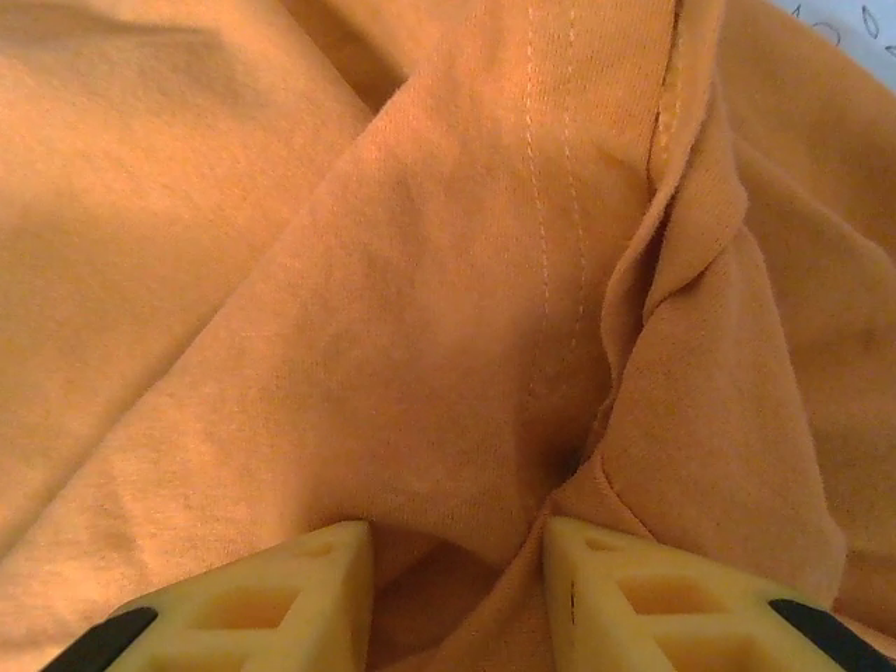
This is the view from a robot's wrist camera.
* **the cloth at 452,273 observed depth:** 9.4cm
* **vertical error from the gripper's centerline to the cloth at 452,273, wrist view:** up: 4.2cm
* **the cloth at 452,273 offset from gripper (L/R):** left: 0.1cm
